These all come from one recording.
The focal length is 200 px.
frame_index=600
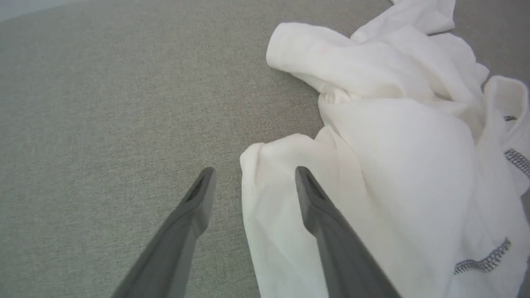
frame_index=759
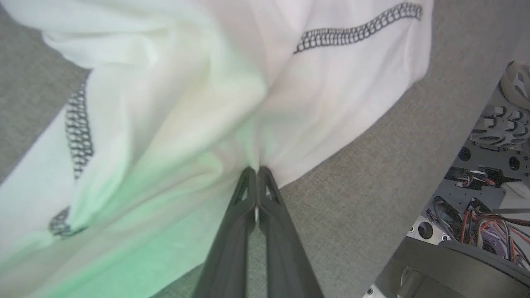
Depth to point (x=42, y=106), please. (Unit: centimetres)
Looks like 7.8 cm.
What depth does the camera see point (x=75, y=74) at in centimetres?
I'd estimate 7.9 cm.
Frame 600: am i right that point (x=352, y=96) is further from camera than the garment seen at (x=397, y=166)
yes
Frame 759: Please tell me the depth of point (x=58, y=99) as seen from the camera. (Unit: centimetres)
About 7.9 cm from the camera.
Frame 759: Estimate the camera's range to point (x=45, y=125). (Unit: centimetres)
About 7.8 cm.
